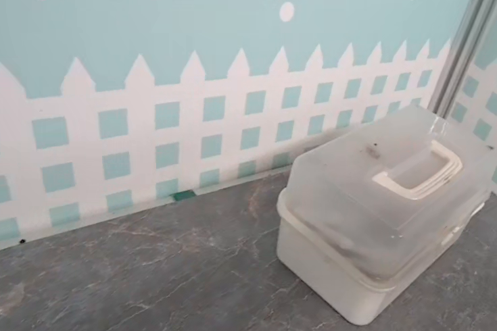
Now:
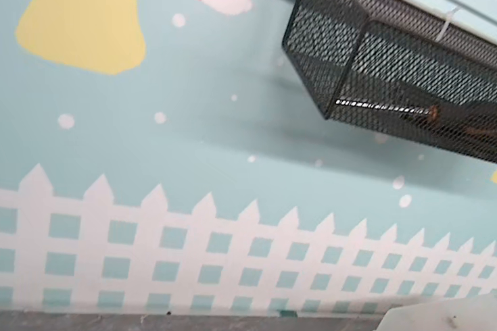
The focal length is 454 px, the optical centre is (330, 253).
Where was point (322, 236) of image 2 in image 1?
[192, 87]
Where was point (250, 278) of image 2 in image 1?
[117, 167]
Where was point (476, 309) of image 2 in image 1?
[398, 127]
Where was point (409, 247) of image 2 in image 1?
[307, 74]
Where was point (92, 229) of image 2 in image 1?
out of view
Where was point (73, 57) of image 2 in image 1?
out of view
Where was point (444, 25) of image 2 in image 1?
out of view
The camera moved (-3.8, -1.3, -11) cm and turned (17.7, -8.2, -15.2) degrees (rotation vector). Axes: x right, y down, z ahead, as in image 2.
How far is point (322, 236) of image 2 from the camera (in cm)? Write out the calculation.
Match in image 1: (192, 87)
Lens distortion: small, but non-square pixels can throw off triangulation
Estimated depth ≈ 68.4 cm
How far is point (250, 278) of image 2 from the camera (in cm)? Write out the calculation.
Match in image 1: (117, 167)
Lens distortion: small, but non-square pixels can throw off triangulation
Estimated depth ≈ 67.1 cm
